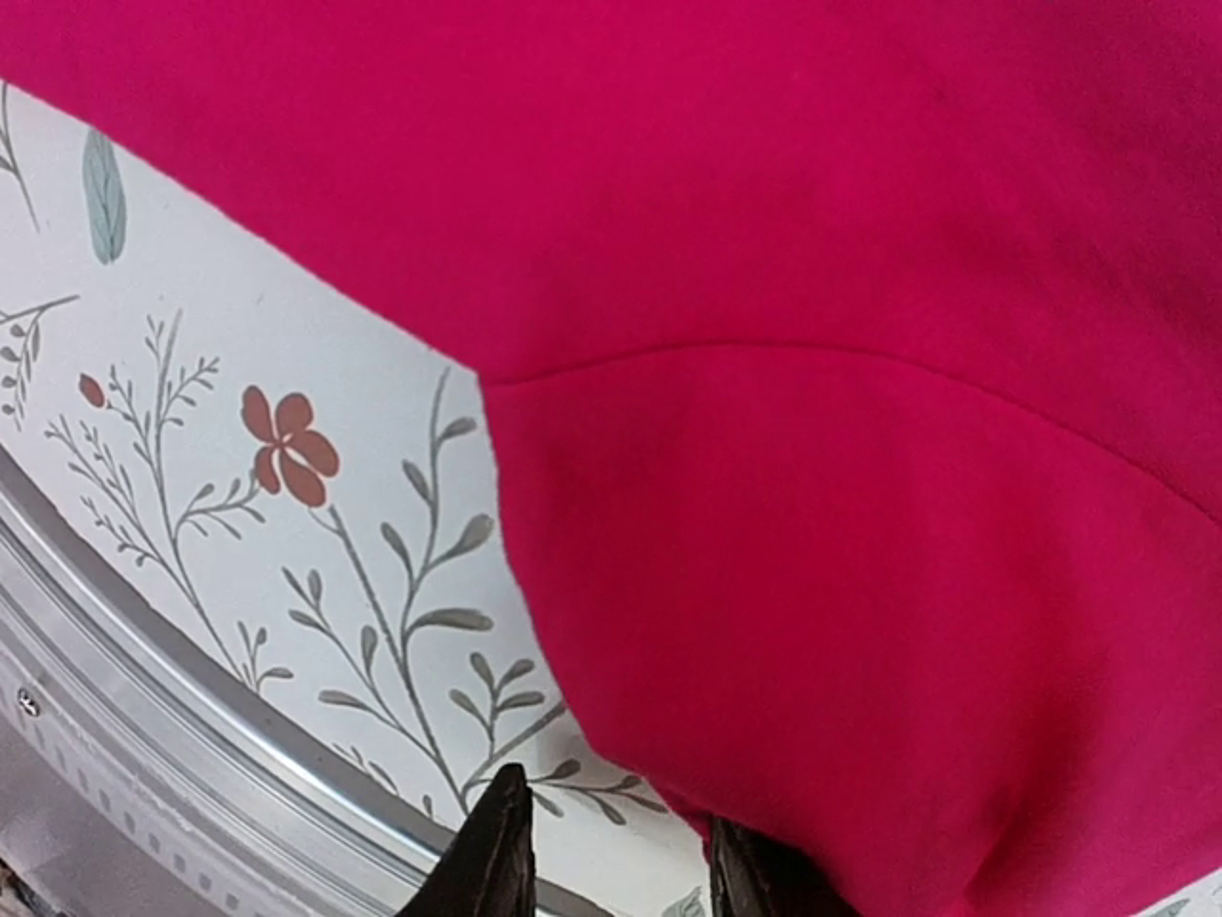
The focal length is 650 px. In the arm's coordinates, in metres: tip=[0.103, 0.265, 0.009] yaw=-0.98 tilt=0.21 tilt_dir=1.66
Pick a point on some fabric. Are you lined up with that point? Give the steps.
Fabric: at (829, 295)
Spot straight below the gripper: (626, 773)
Error right in the image ≈ 0.023 m
Error up in the image ≈ 0.074 m
Image right, in the arm's axes = (cos(yaw), sin(yaw)) = (cos(-0.98), sin(-0.98)) = (0.557, -0.830)
Image up, in the arm's axes = (-sin(yaw), cos(yaw)) = (0.830, 0.557)
Move = error right × image right + error up × image up = 0.023 × (0.557, -0.830) + 0.074 × (0.830, 0.557) = (0.074, 0.022) m
Goal = tip + move = (0.103, 0.265) + (0.074, 0.022) = (0.177, 0.287) m
Distance to move = √(0.074² + 0.022²) = 0.077 m
Lined up (within 0.02 m)? 0.077 ≥ 0.02, so no
